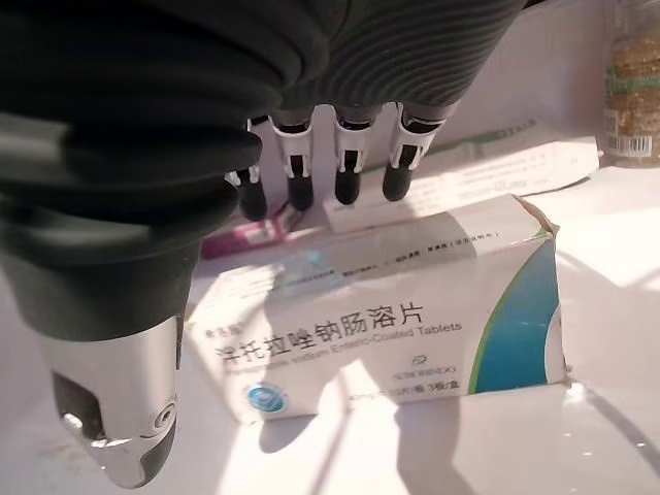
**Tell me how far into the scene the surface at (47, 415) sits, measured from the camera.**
0.205 m from the camera.

